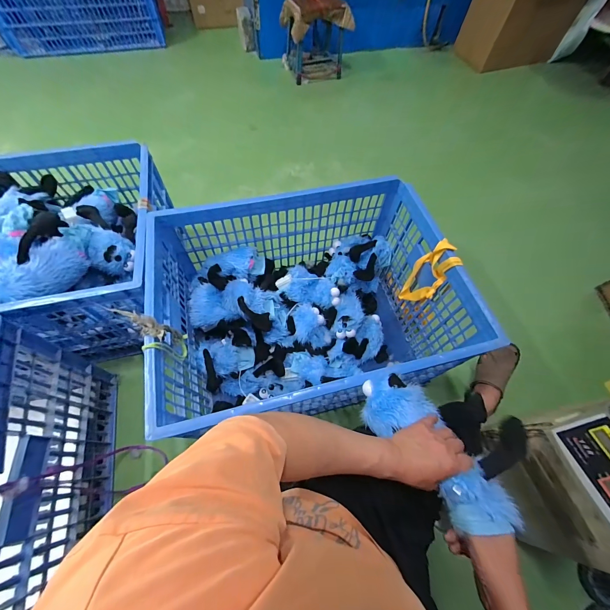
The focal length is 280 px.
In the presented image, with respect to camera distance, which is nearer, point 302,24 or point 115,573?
point 115,573

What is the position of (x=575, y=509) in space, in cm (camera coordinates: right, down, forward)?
(59.3, 44.9, 61.4)

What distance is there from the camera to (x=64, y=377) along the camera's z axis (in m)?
0.782

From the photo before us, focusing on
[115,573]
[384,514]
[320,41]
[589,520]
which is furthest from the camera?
[320,41]

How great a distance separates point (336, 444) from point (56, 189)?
128.4 centimetres

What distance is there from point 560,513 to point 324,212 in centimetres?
102.0

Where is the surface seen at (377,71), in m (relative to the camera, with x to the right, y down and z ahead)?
(0.530, -1.714, 2.057)

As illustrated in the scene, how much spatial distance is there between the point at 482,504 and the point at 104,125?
7.964 ft

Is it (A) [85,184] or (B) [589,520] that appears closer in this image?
(B) [589,520]

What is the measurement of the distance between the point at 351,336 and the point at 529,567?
87.8 cm

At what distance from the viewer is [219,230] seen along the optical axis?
919mm

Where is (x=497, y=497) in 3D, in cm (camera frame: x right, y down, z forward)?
(28.7, 28.8, 41.8)

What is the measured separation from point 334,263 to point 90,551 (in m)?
1.021

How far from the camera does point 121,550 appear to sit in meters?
0.154

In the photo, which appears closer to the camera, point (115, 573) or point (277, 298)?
point (115, 573)

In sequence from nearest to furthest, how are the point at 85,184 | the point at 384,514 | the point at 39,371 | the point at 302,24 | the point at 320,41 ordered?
1. the point at 384,514
2. the point at 39,371
3. the point at 85,184
4. the point at 302,24
5. the point at 320,41

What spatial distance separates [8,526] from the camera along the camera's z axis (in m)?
0.538

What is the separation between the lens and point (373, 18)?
1.851 m

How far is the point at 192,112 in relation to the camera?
187.8 cm

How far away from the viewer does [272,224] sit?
950 millimetres

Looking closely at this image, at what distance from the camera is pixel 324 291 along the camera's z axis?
105.0 centimetres

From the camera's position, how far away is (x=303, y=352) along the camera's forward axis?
993 mm

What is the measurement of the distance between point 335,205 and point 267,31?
6.235 ft
